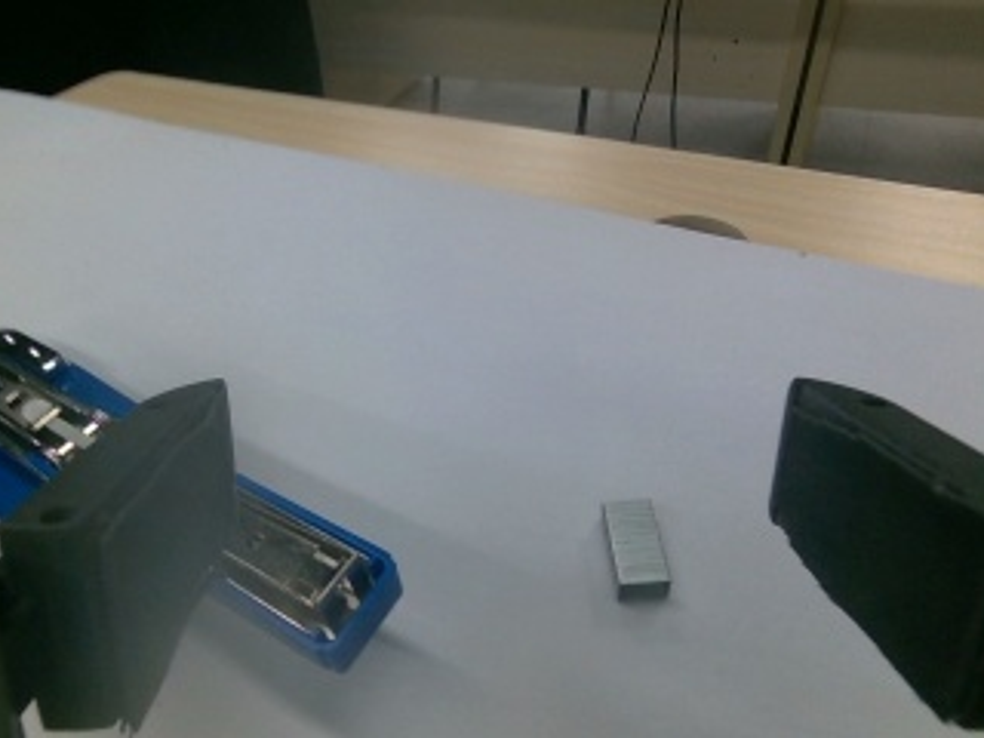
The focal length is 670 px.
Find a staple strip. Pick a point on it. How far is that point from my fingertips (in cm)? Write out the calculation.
Where the fingertips would meet: at (497, 407), depth ≈ 11.2 cm
Staple strip: at (634, 545), depth ≈ 16.8 cm
Forward = object depth − fingertip depth = 16.8 − 11.2 = 5.6 cm
Right of the fingertips ≈ 3.9 cm
Down from the fingertips ≈ 3.8 cm
Distance = √(forward² + right² + down²) = √(5.6² + 3.9² + 3.8²) = 7.8 cm
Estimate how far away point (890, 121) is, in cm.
121.3
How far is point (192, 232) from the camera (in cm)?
32.5
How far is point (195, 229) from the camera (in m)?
0.33
